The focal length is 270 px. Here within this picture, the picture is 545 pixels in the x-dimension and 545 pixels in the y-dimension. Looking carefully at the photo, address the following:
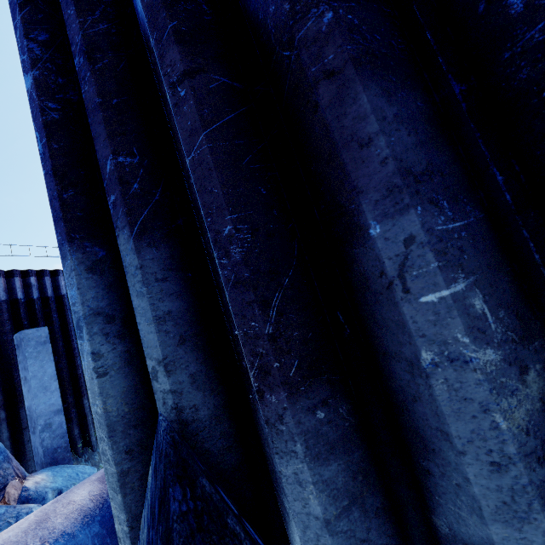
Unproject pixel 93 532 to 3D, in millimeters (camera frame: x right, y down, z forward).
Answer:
(-994, 1442, 1511)

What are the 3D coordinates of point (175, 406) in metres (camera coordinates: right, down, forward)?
(-0.37, 0.52, 1.06)

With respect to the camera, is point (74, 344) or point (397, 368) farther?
point (74, 344)

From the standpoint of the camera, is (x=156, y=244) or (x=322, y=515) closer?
(x=322, y=515)

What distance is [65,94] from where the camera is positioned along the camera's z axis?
62.6 inches

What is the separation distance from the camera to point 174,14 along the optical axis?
104cm

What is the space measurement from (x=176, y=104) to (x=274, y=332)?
0.91 m

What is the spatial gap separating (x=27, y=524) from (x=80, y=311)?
1225mm

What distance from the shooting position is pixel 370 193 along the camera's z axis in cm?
69

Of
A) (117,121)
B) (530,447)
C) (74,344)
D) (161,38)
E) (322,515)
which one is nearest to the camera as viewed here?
(530,447)

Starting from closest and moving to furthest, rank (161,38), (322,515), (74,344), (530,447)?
1. (530,447)
2. (322,515)
3. (161,38)
4. (74,344)

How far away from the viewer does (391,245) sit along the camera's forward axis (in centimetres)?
67

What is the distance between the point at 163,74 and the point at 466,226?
1165mm

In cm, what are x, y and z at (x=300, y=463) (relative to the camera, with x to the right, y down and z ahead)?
(8, 56, 80)

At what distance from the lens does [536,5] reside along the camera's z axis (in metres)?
0.57

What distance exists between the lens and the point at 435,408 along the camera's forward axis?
64cm

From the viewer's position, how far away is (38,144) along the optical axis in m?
1.55

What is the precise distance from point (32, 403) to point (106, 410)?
8.98 m

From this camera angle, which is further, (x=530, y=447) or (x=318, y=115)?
(x=318, y=115)

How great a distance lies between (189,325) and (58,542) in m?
1.44

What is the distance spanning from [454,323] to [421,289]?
0.10 metres

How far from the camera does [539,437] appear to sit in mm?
580

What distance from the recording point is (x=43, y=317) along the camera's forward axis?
11.4 meters
